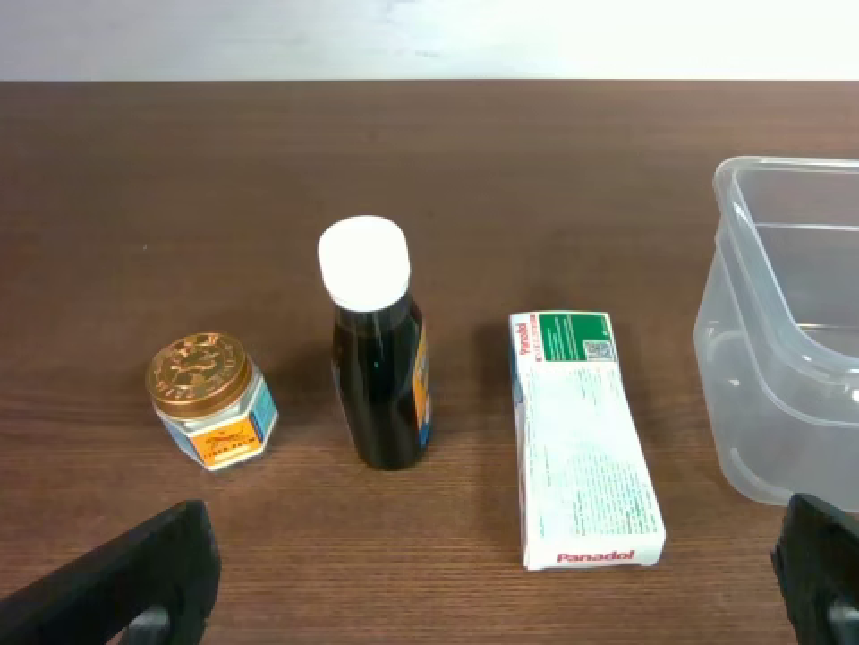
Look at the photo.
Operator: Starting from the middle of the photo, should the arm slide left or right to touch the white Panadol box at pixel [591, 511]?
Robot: right
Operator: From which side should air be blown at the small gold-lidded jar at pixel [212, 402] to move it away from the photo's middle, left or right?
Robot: right
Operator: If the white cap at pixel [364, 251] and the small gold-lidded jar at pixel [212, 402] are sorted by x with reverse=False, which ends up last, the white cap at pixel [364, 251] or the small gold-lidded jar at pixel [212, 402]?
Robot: the white cap
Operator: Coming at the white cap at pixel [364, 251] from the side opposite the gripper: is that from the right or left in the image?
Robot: left
